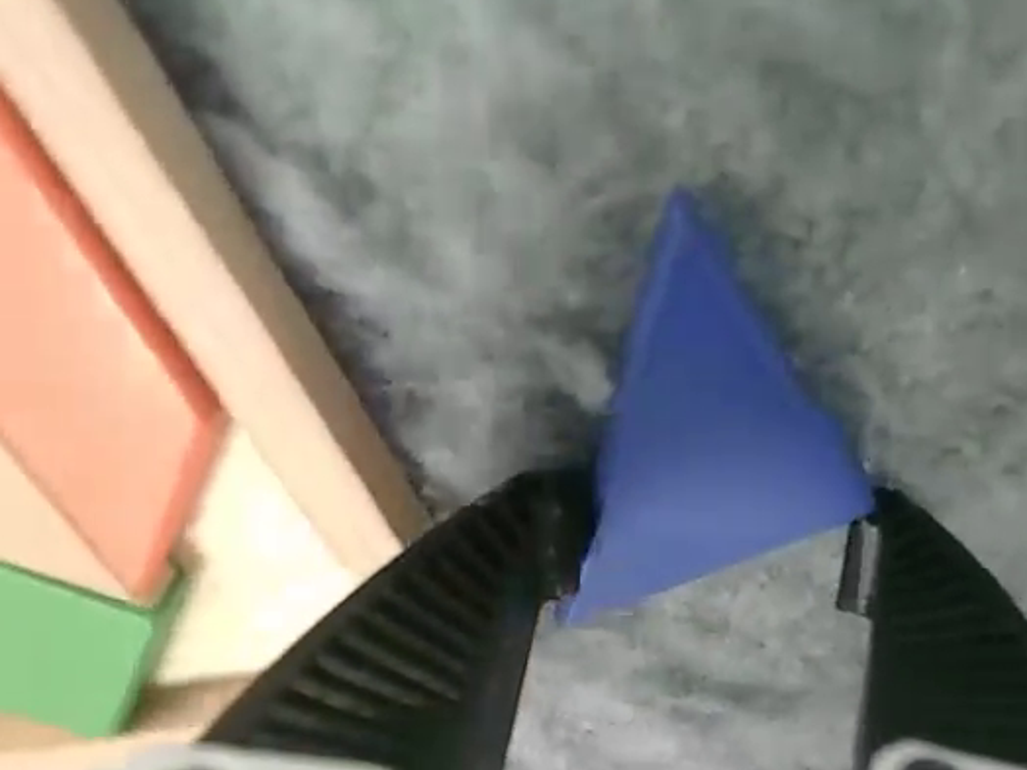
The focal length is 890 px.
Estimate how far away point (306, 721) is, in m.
0.080
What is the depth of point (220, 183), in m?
0.091
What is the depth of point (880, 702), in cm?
8.3
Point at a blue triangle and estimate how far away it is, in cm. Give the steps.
Position in the image: (726, 467)
Edges: (611, 403), (858, 465)
Apparent size = √((858 - 611)² + (465 - 403)²) = 255 px
True size ≈ 3.1 cm
Distance from the camera = focal length · true size / apparent size = 890 · 3.1 / 255 = 10.8 cm
